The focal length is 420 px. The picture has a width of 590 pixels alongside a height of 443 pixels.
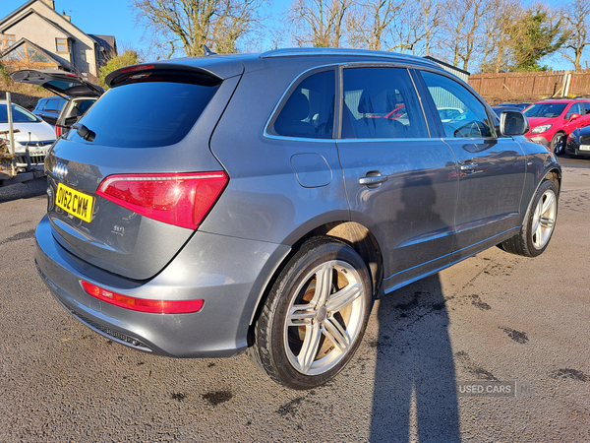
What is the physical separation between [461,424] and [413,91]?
6.79 feet

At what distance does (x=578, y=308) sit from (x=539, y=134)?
12.6 m

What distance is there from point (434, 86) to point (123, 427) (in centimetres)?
292

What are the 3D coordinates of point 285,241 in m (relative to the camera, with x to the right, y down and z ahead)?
(-0.04, 0.10, 2.01)

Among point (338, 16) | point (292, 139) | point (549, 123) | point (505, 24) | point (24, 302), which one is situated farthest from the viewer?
point (505, 24)

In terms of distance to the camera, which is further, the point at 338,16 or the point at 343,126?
the point at 338,16

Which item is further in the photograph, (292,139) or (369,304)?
(369,304)

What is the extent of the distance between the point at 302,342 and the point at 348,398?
393 millimetres

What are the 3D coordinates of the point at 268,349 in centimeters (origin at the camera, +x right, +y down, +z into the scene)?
(-13, 62, 205)

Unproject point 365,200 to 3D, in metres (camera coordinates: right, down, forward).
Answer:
(0.39, -0.12, 2.35)

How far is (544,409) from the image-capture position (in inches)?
85.7

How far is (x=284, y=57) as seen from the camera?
230 centimetres

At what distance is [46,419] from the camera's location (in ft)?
6.73

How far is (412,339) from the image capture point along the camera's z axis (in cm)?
280

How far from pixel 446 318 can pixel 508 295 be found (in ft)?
2.57

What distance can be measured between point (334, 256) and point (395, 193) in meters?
0.59

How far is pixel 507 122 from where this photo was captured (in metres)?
3.57

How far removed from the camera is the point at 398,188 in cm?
254

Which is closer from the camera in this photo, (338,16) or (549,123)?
(549,123)

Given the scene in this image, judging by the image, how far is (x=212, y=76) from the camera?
6.73 ft

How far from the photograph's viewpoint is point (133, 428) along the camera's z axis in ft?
6.62

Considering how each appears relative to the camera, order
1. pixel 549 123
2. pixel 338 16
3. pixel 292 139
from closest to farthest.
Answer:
1. pixel 292 139
2. pixel 549 123
3. pixel 338 16

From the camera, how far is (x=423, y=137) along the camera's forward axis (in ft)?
9.36
